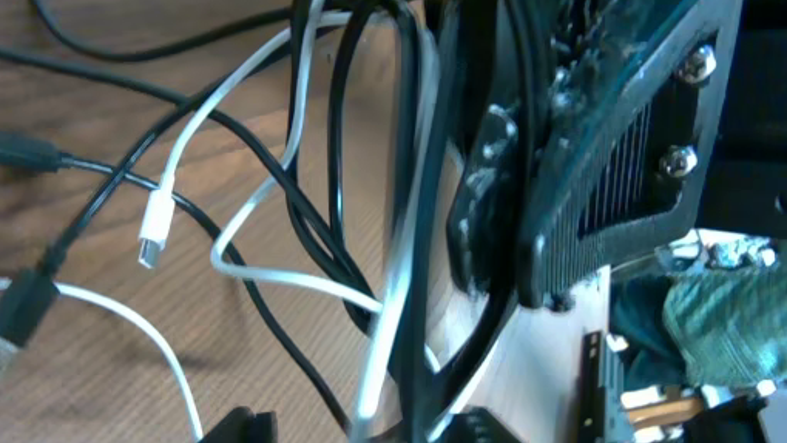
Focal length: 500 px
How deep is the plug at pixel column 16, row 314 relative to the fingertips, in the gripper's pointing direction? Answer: 2.5 inches.
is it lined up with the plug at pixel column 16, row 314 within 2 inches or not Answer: No.
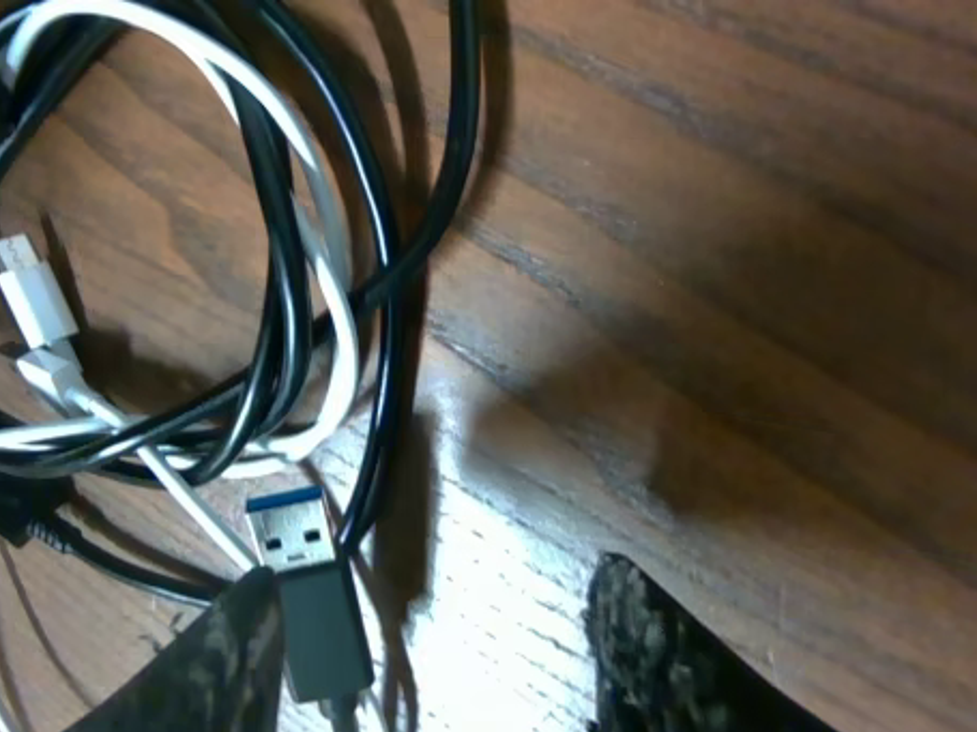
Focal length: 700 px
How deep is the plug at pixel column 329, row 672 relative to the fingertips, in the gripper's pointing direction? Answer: 0.4 inches.
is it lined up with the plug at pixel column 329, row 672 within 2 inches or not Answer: Yes.
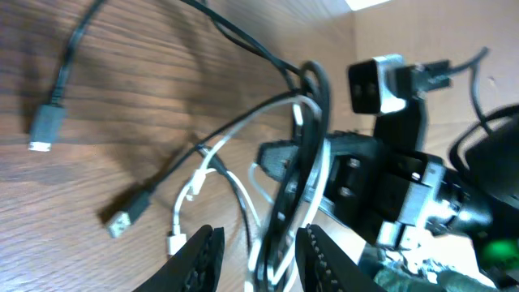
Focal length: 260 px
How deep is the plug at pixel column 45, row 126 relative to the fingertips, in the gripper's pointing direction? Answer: 2.3 inches.
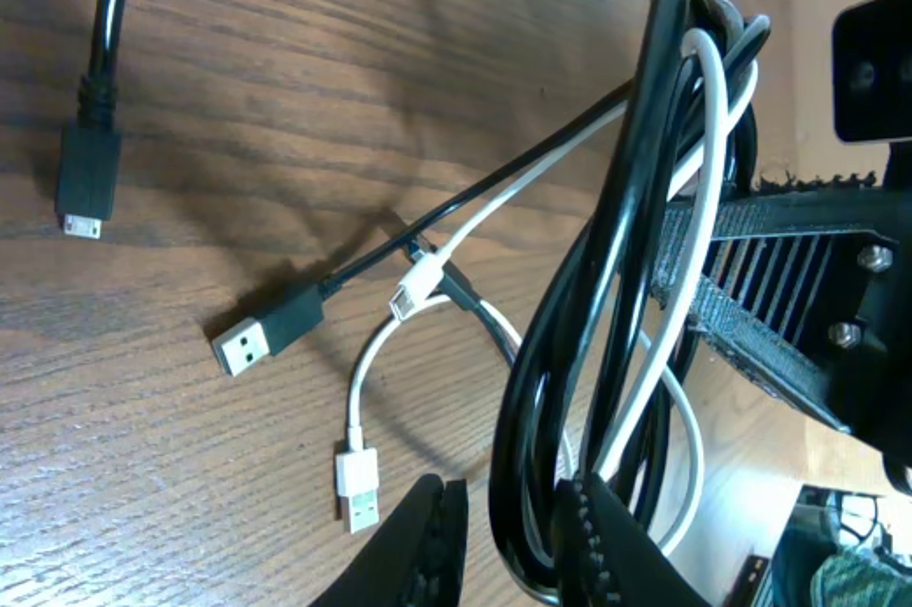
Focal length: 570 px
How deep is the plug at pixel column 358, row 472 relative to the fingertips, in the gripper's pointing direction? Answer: 3.2 inches.
